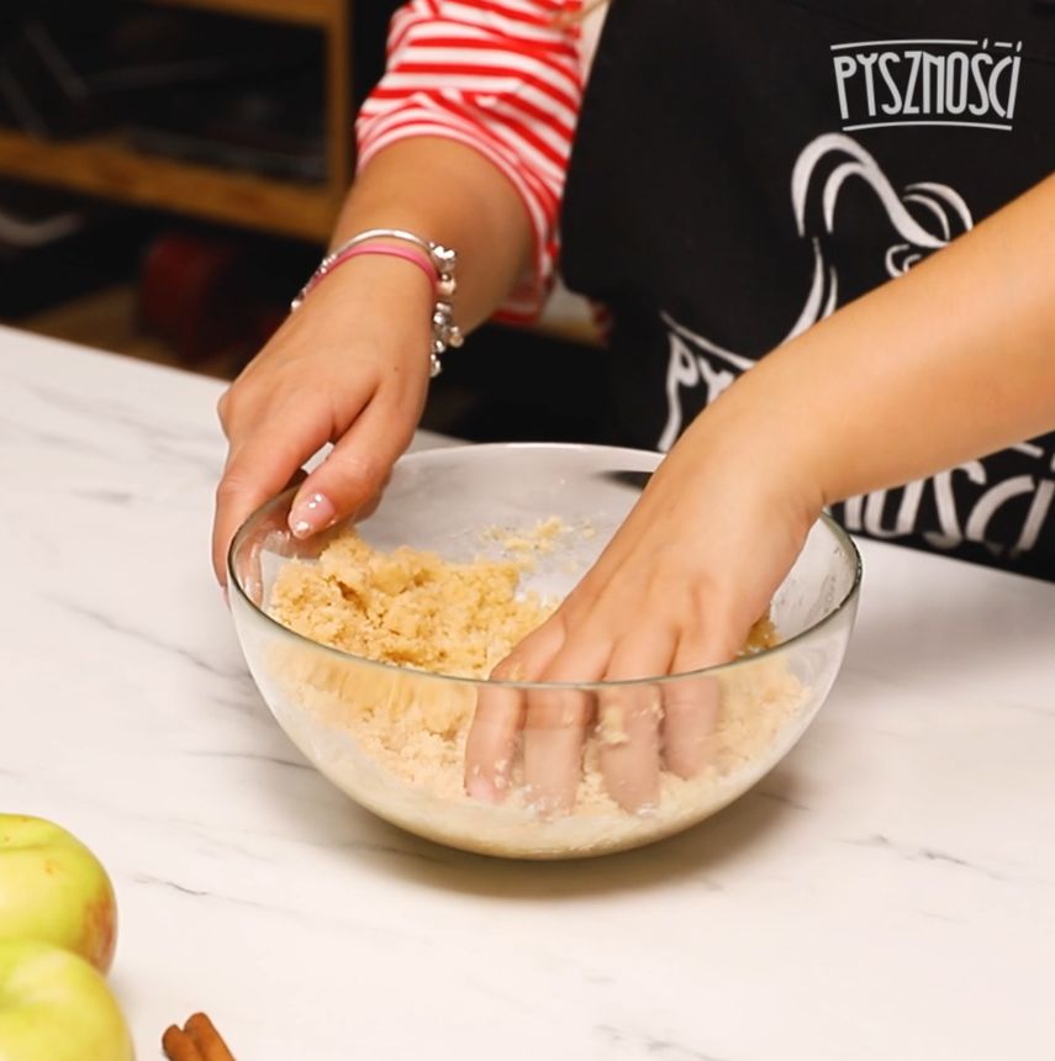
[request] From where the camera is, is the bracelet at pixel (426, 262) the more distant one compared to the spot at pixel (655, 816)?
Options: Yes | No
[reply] Yes
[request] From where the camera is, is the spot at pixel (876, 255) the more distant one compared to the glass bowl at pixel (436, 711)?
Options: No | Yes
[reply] Yes
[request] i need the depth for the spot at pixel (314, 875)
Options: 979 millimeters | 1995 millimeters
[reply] 979 millimeters
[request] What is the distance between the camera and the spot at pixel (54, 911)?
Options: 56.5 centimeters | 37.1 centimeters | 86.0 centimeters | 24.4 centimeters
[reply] 86.0 centimeters
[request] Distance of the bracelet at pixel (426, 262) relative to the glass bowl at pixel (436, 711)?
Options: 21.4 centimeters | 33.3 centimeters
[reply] 33.3 centimeters
